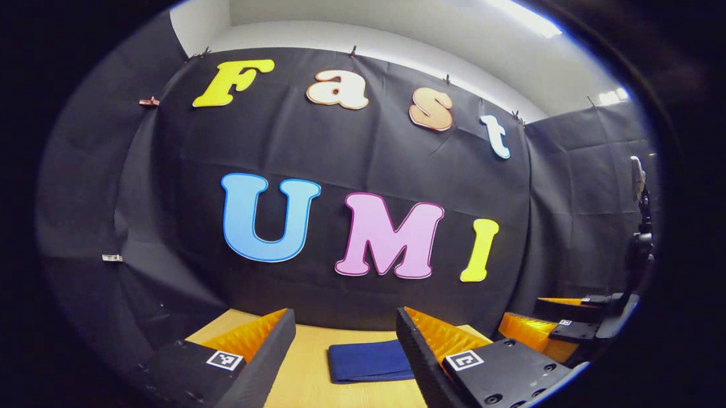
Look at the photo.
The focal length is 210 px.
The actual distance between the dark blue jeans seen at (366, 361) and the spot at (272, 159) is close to 80.7cm.
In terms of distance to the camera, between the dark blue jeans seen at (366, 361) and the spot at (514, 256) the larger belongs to the spot at (514, 256).
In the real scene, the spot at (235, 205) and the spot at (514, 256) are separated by 117.3cm, point to point.
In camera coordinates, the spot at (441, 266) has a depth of 70.5cm.
